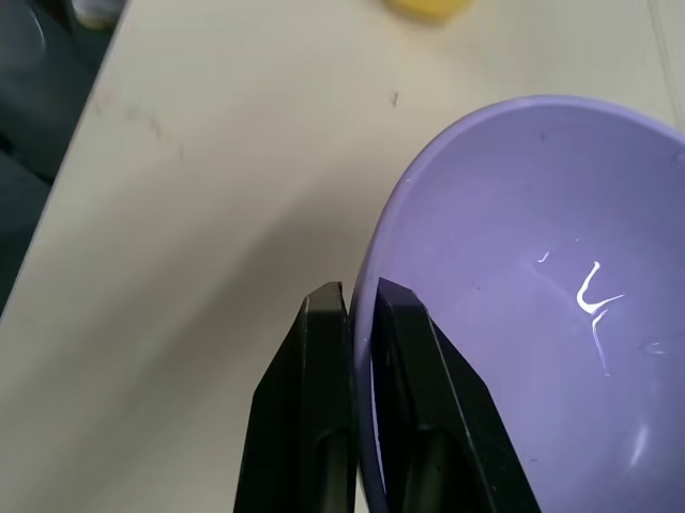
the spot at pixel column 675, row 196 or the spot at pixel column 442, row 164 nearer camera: spot at pixel column 442, row 164
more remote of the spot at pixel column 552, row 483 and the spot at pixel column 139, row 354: spot at pixel column 139, row 354
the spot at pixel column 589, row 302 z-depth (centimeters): 14.6
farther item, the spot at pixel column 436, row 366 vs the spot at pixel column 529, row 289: spot at pixel column 529, row 289
